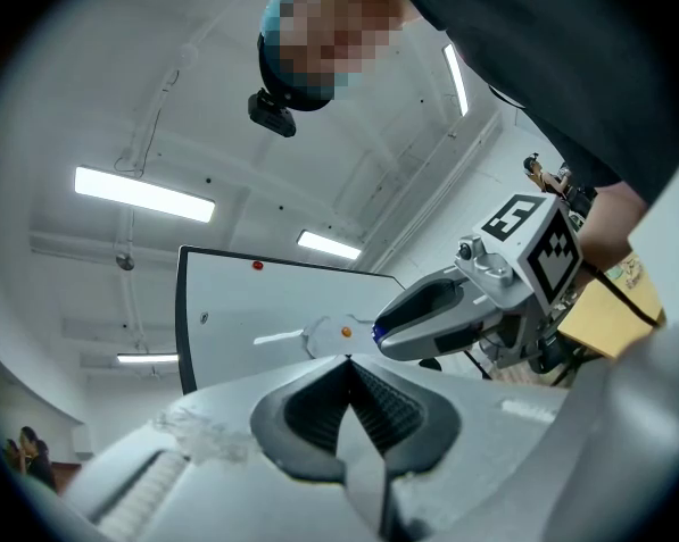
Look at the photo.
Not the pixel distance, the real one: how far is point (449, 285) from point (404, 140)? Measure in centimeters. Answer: Best guess: 403.0 centimeters.
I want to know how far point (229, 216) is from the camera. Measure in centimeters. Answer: The depth is 221.7 centimeters.
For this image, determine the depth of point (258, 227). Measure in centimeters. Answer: The depth is 261.7 centimeters.
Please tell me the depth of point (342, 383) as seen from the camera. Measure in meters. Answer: Its depth is about 0.095 meters.
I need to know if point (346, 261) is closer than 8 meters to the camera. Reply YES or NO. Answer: YES.
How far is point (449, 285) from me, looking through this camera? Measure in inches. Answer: The depth is 6.3 inches.
